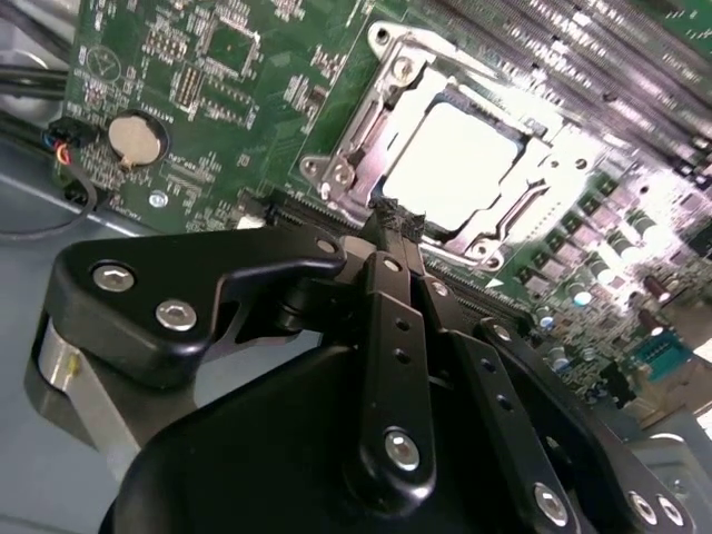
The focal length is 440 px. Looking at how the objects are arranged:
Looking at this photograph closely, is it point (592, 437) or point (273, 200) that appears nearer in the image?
point (592, 437)

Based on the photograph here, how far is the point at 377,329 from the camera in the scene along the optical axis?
0.283 ft

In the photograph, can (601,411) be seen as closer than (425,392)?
No

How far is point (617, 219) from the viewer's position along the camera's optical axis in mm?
190

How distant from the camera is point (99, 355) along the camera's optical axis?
0.070 m

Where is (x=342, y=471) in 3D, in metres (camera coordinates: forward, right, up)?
(0.064, -0.002, -0.030)

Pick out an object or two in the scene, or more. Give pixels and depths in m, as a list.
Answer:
- cpu cover (544, 185): 0.178 m

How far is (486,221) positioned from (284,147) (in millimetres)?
89

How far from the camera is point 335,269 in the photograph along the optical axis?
11.0 centimetres

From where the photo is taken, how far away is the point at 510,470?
0.067 m

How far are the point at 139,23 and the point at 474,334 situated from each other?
0.154 metres

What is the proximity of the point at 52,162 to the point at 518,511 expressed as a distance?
224 mm

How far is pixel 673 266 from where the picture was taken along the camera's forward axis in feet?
0.668

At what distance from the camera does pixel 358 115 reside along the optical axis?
16.5 centimetres

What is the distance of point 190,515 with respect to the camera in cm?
5.0

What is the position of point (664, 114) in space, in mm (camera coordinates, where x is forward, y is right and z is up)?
(162, 115, 56)

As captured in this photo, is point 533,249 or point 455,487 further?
point 533,249

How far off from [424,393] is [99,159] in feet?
0.568
